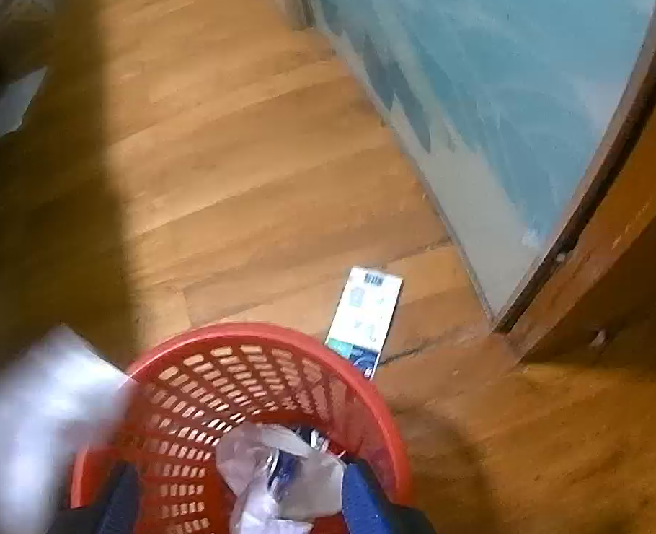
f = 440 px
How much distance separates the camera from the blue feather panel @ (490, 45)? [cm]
The camera is 33.1 centimeters from the blue feather panel @ (490, 45).
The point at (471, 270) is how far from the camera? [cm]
The point at (471, 270) sits about 62.7 centimeters away.
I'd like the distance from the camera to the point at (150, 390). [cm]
Somewhere near 38.1 centimeters.
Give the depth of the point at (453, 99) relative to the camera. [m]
0.452 meters from the camera.
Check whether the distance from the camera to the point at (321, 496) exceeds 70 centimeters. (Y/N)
N
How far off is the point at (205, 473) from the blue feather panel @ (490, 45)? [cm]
Roughly 53.1 centimeters.
